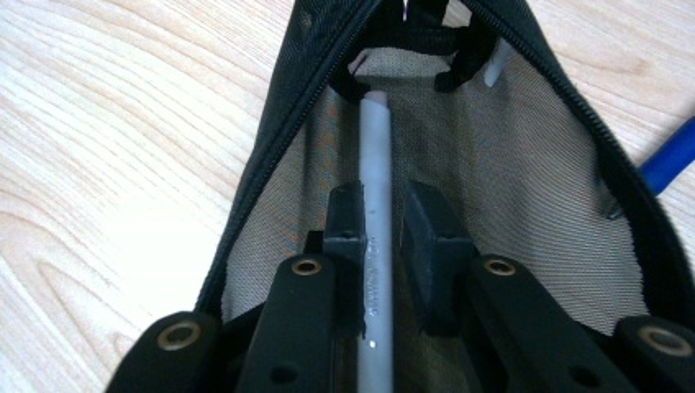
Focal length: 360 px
Depth estimate for the blue pen at (667, 161), please.
=> 134 mm
Work out how far point (569, 22) is from the camera's viewpoint.
=> 161 mm
how about the grey pen at (376, 203), is it farther than 60 mm from the camera
Reply YES or NO.
=> YES
Depth-wise, point (526, 33) or point (525, 63): which comes first?
=> Point (526, 33)
